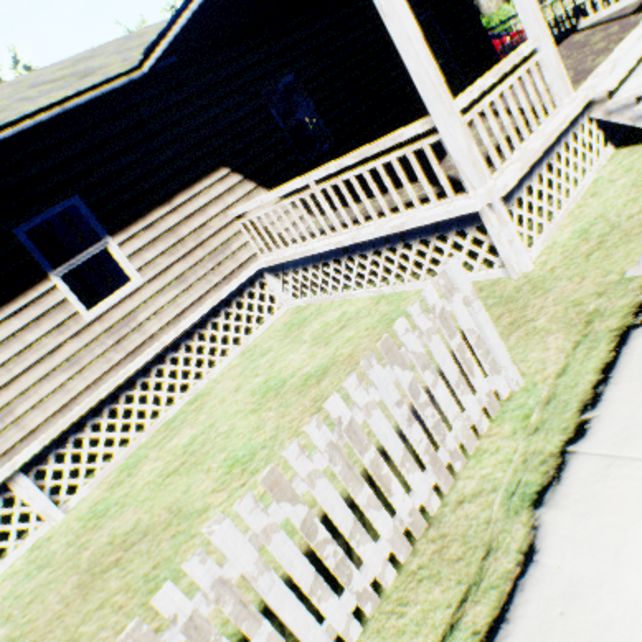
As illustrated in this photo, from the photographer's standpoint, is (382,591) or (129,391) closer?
(382,591)

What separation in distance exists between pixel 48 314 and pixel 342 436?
5886 mm

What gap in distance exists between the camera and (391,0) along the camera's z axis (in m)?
4.90

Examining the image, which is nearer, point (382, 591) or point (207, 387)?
point (382, 591)

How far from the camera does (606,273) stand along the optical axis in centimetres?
512

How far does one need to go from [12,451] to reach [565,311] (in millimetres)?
7097

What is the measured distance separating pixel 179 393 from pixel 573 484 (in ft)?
22.0

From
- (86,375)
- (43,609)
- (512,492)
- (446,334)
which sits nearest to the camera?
(512,492)

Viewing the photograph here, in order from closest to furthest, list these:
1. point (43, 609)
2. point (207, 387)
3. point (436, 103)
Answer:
point (436, 103)
point (43, 609)
point (207, 387)

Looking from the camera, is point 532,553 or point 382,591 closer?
point 532,553

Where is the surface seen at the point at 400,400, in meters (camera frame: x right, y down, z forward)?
(0.55, 0.54, 3.62)

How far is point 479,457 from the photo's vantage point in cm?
405

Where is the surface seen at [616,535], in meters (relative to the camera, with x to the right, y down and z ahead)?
(1.60, 1.16, 2.85)

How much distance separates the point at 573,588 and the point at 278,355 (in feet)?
19.4

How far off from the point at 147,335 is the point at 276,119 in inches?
188

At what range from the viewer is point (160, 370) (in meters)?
11.4

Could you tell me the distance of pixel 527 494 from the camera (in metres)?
3.40

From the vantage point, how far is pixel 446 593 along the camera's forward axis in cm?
327

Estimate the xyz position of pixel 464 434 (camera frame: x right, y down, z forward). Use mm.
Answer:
(1093, 856, 3996)

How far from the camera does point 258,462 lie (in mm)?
5862

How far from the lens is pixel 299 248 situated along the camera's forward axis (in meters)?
8.59

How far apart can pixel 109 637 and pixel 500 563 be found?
3.60 m

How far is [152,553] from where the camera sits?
553 centimetres
